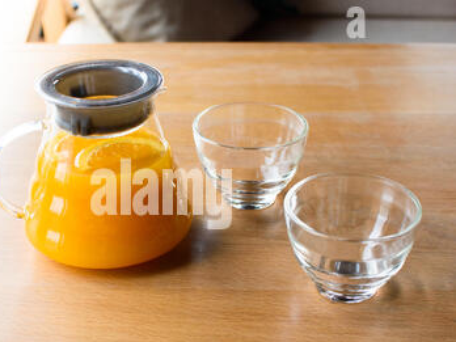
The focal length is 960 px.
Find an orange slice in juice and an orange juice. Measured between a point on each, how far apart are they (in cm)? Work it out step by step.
Orange slice in juice: pixel (121, 150), depth ≈ 67.2 cm
Orange juice: pixel (75, 202), depth ≈ 65.9 cm
Difference across the image ≈ 4.8 cm
Depth difference = 67.2 − 65.9 = 1.3 cm
Distance = √(difference across the image² + depth difference²) = √(4.8² + 1.3²) = 5.0 cm
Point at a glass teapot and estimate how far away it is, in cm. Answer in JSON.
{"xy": [100, 168], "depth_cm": 65.7}
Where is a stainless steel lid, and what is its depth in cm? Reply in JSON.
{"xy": [101, 83], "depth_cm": 66.8}
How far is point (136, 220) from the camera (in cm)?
66.5
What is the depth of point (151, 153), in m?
0.676
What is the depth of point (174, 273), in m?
0.682
